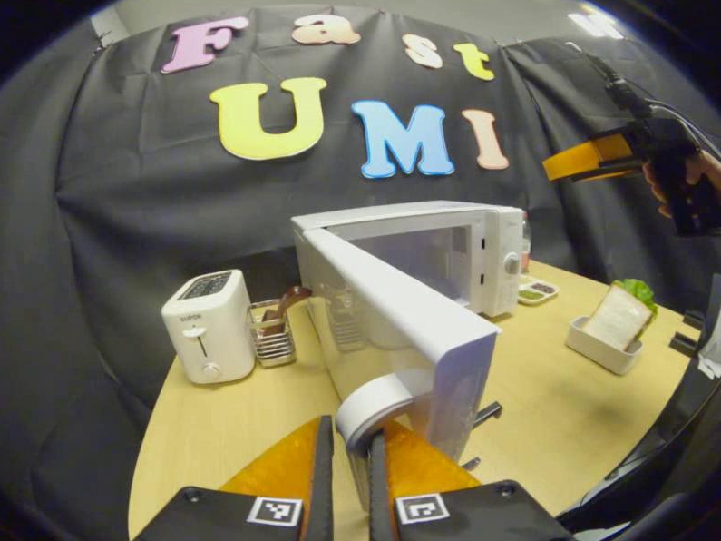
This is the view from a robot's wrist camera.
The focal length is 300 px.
> Tell me the distance from the viewpoint to the knob at (511,265). I need it in m. Roughly is fine. Write 'unknown' for anything that's not in the picture.
0.57m
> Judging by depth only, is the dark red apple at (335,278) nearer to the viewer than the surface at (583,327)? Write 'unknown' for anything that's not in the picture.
unknown
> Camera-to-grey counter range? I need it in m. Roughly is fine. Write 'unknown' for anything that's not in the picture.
unknown
> Give me the range from the camera to the surface at (369,297). I need it in m. Roughly is fine.
0.17m
> The surface at (117,249) and the surface at (538,246): which one is nearer to the camera?
The surface at (117,249)
> Give me the range from the camera to the round white handle at (373,404). I need it in m. Roughly is fine. Write 'unknown' for anything that's not in the picture.
0.12m
